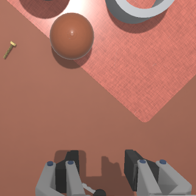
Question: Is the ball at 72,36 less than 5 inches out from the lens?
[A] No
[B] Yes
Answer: A

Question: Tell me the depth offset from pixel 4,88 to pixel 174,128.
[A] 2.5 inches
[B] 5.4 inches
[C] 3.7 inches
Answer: A

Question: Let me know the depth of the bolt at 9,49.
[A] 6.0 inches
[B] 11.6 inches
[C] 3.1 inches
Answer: B

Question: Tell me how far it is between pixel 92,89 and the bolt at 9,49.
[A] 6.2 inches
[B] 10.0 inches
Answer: A

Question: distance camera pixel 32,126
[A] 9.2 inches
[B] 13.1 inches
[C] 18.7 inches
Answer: B

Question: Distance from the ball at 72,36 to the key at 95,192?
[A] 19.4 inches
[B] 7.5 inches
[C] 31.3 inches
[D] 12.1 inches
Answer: D

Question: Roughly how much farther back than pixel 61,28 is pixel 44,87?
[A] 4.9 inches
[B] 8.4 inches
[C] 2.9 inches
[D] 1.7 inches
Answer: C

